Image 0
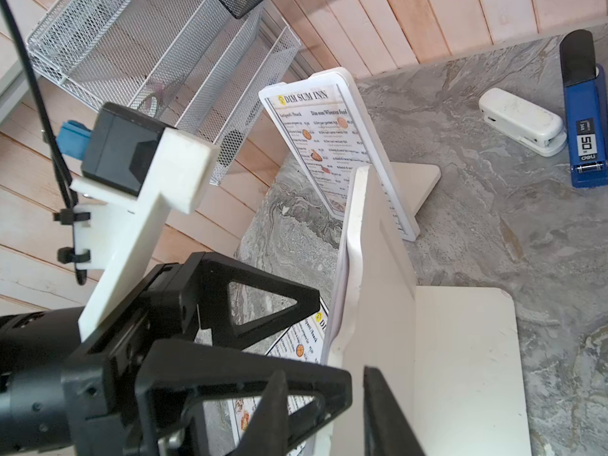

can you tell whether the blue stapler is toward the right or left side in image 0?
right
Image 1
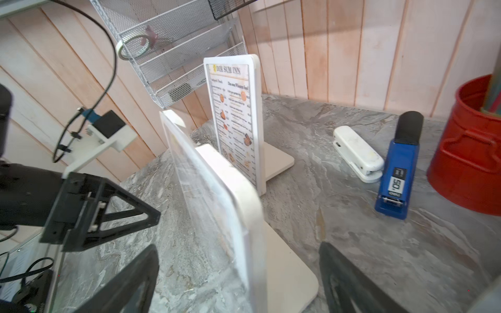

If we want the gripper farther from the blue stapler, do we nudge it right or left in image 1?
left
